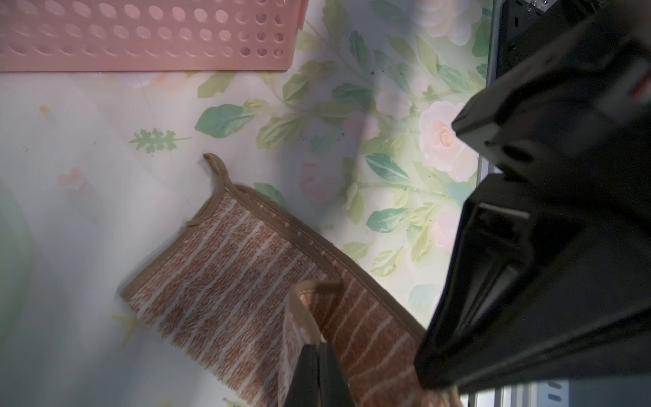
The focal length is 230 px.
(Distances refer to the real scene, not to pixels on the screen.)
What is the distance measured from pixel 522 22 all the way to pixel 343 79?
286 mm

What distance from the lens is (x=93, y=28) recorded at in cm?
15.3

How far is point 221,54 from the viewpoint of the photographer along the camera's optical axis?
7.47 inches

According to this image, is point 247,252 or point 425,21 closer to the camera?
point 247,252

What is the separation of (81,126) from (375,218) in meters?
0.256

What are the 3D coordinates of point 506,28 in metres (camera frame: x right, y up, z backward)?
(0.252, 0.232, -0.308)

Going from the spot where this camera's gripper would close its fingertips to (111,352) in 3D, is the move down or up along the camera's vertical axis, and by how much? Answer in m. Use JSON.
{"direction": "down", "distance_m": 0.043}

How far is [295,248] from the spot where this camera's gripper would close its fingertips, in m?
0.104

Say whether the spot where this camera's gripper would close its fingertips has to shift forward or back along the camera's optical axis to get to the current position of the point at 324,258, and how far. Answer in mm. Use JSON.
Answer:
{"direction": "forward", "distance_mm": 102}

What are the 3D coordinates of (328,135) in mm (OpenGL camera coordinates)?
(7, 71, -226)

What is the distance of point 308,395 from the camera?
6.6 centimetres

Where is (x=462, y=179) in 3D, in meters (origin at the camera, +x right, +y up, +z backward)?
(0.158, 0.033, -0.252)

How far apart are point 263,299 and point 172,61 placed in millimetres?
198

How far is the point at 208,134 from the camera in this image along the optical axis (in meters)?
0.201

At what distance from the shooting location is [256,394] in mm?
172

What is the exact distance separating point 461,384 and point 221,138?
21.8cm

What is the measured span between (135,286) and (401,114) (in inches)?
11.20

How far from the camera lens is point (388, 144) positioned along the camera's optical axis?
23.9 cm

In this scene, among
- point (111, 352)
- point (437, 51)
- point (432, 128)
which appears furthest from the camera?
point (437, 51)

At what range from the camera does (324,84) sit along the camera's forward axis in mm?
234

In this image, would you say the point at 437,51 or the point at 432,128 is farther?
the point at 437,51

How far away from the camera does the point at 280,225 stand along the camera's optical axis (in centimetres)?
19.5

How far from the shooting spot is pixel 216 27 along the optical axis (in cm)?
16.8

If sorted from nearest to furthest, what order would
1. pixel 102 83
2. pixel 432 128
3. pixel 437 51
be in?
pixel 102 83 < pixel 432 128 < pixel 437 51

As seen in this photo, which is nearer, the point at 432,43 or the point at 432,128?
the point at 432,128

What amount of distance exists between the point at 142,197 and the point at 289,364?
0.163 metres

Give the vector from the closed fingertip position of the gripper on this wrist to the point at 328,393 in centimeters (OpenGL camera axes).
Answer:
(0.2, 0.1, 2.9)
